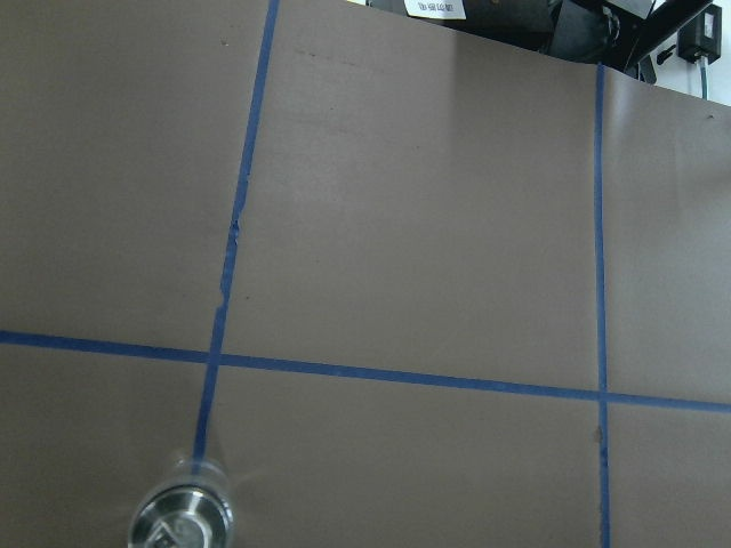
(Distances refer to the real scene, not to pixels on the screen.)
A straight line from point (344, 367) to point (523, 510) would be 22.5 cm long.
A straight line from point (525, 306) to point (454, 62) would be 28.9 cm long.
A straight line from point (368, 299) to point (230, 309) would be 13.1 cm long.
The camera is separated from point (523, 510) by 51.2 cm.
